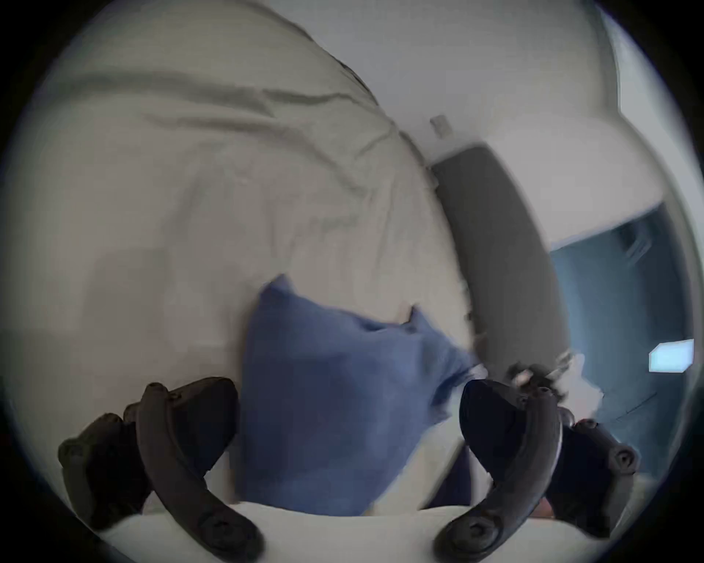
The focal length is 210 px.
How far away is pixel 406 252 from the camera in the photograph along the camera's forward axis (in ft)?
1.22

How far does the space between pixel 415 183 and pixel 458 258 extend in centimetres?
47.2

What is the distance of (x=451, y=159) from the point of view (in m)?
1.17

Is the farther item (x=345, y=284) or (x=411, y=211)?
(x=411, y=211)

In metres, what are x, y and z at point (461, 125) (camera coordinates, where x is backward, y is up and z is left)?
(-0.971, 1.014, -0.708)

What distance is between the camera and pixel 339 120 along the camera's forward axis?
11.92 inches

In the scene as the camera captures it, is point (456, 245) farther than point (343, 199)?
Yes

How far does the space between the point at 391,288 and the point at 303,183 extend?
17.0cm

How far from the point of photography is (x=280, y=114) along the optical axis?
0.544 feet

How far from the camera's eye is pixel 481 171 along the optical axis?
1.02 meters

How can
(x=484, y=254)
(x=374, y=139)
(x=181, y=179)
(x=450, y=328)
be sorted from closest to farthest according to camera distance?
1. (x=181, y=179)
2. (x=374, y=139)
3. (x=450, y=328)
4. (x=484, y=254)

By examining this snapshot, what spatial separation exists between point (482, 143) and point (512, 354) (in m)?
1.36

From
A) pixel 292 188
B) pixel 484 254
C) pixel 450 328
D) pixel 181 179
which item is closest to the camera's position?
pixel 181 179

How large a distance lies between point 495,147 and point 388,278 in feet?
5.05

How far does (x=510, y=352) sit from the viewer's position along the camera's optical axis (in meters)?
0.73

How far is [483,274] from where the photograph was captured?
0.91 m

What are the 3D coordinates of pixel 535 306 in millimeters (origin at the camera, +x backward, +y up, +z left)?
(-707, -113, -838)

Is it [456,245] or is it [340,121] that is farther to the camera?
[456,245]

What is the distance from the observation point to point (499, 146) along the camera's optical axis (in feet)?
3.31

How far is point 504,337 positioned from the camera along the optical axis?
769 millimetres

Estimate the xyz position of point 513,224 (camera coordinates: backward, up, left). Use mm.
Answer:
(-849, 301, -844)

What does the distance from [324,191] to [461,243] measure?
40.65 inches

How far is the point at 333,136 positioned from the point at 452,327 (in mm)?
601
